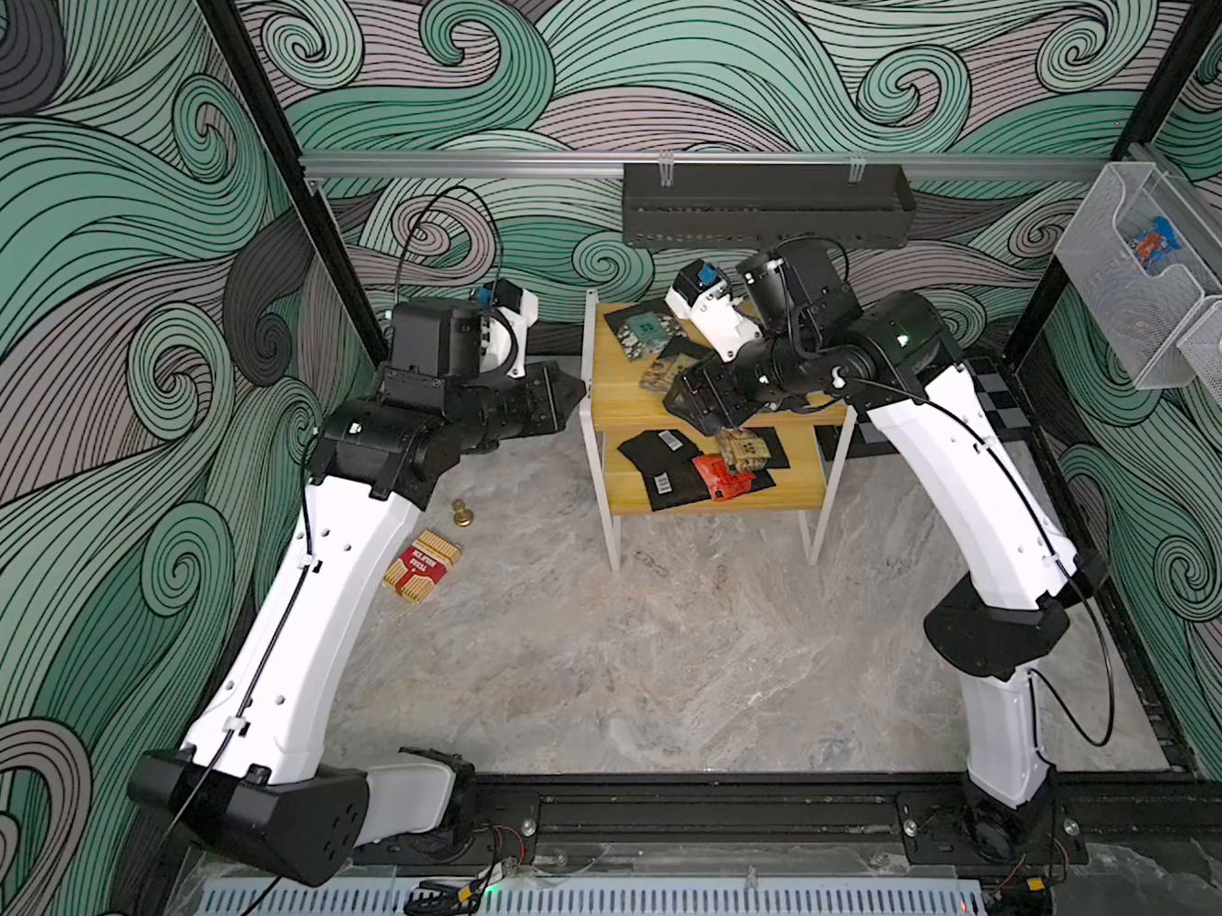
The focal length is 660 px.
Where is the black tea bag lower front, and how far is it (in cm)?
(681, 483), 86.0 cm
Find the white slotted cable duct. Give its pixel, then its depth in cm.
(795, 897), 71.0 cm
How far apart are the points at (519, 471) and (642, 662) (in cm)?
37.2
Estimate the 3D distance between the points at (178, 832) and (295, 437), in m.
0.702
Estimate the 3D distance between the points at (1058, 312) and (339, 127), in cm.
118.6
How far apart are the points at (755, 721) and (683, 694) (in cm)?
9.5
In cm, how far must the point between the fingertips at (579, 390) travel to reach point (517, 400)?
11.8
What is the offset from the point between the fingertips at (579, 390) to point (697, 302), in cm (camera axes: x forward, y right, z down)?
-10.6, 12.0, -7.5
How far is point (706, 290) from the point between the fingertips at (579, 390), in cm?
18.7
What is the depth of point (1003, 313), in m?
1.210
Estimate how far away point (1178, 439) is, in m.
0.882
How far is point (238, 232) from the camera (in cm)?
87.4
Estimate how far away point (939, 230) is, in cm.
107.5
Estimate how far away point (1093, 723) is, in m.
0.825
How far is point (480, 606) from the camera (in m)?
0.927
